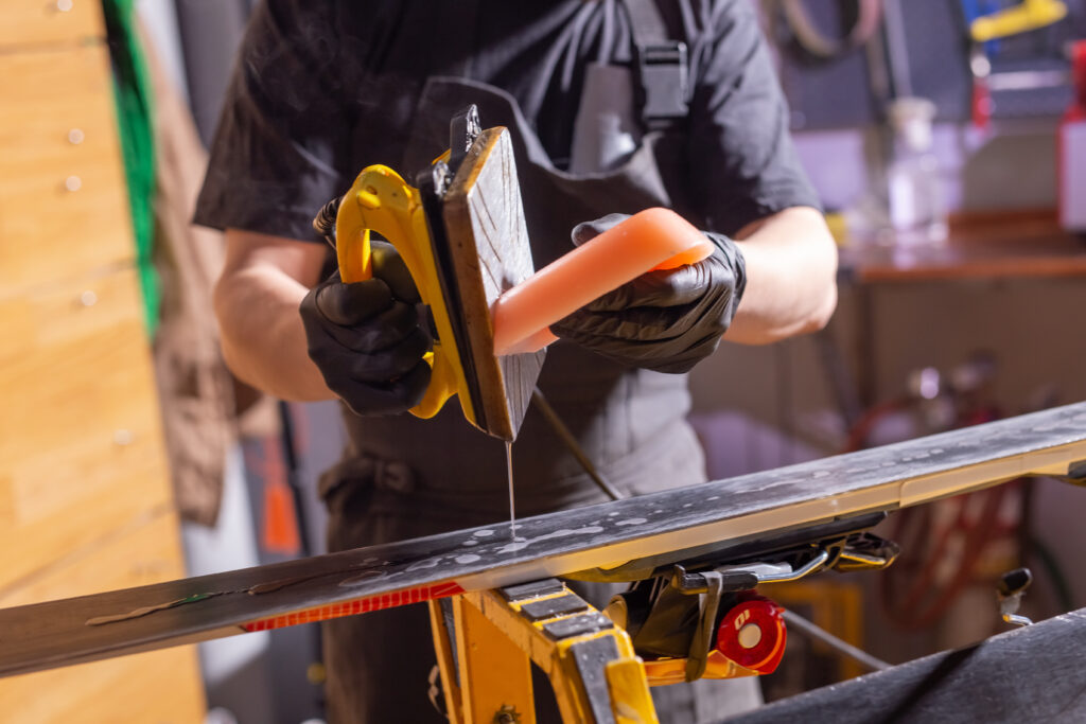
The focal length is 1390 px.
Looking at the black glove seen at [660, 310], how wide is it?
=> Approximately 3.9 inches.
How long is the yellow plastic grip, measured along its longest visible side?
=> Approximately 6.1 inches.
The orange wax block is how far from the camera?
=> Approximately 30.3 inches.
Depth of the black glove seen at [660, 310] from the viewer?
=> Approximately 33.1 inches.
